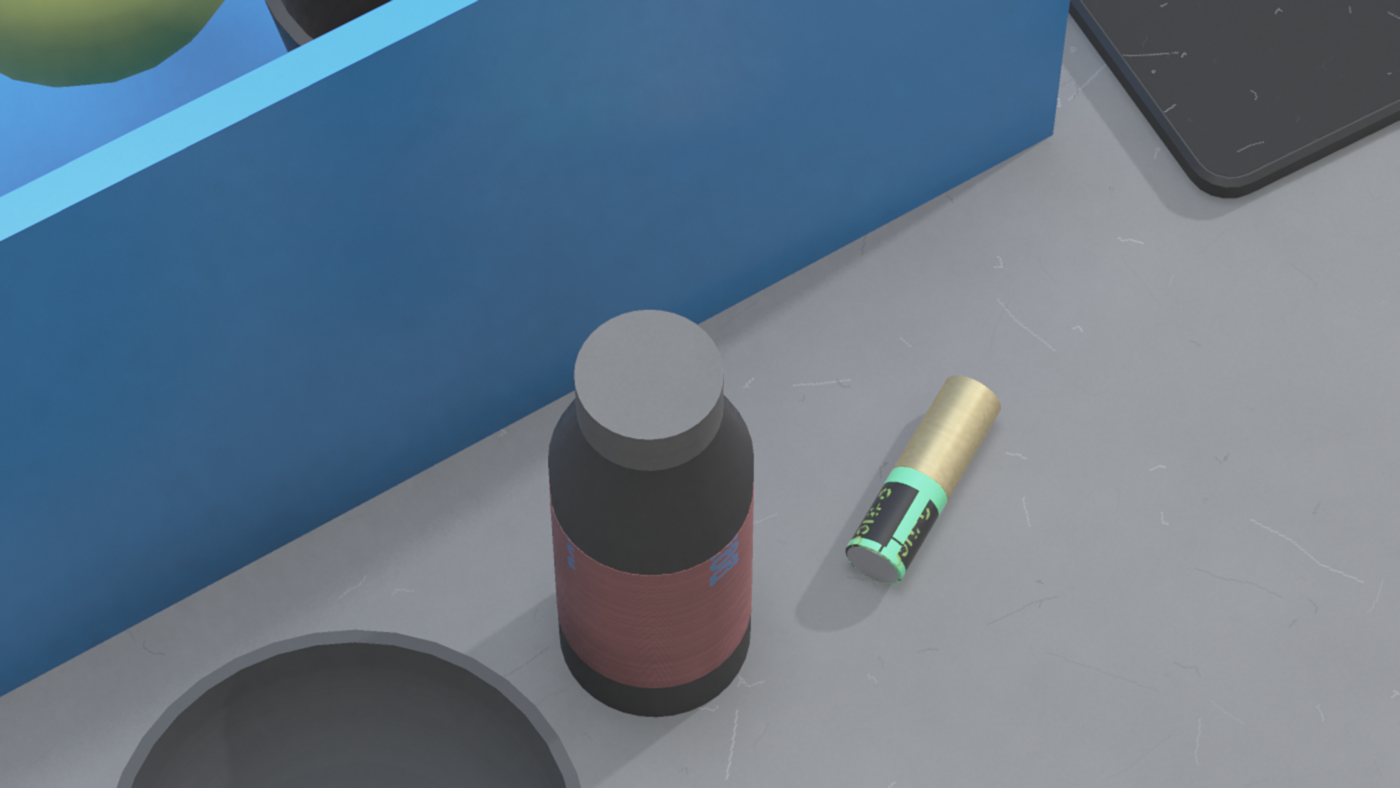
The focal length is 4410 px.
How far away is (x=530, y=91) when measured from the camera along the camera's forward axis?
2.955 ft

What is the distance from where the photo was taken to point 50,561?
3.090 ft

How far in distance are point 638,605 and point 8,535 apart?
133 mm

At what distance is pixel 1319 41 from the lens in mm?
1053

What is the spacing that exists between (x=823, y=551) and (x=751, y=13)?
13.5cm

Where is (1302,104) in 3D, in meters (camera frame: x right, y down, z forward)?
(0.143, -0.068, 1.044)

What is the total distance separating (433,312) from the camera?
0.950 meters

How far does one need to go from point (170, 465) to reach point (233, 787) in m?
0.072

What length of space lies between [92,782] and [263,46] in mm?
194

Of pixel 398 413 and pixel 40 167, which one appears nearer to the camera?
pixel 398 413

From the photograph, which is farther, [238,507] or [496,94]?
[238,507]

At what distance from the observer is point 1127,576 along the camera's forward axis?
991 millimetres

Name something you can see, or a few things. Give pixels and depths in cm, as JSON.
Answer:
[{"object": "battery", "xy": [923, 479], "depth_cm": 98.7}]

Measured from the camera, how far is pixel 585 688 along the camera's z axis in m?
0.976

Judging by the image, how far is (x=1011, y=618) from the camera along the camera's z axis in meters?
0.986

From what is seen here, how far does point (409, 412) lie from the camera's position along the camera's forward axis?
3.212ft

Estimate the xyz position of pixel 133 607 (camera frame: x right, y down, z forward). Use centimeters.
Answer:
(-12.6, 4.7, 97.9)
